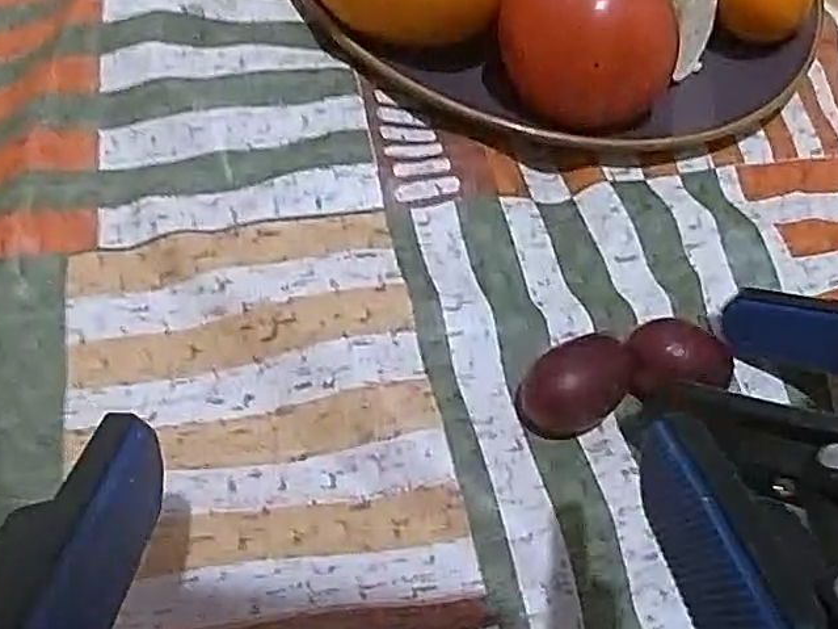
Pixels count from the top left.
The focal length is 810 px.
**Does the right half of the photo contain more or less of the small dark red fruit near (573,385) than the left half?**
More.

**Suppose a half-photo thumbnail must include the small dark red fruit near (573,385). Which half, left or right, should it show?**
Right.

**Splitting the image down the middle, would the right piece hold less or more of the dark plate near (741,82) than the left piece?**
More.

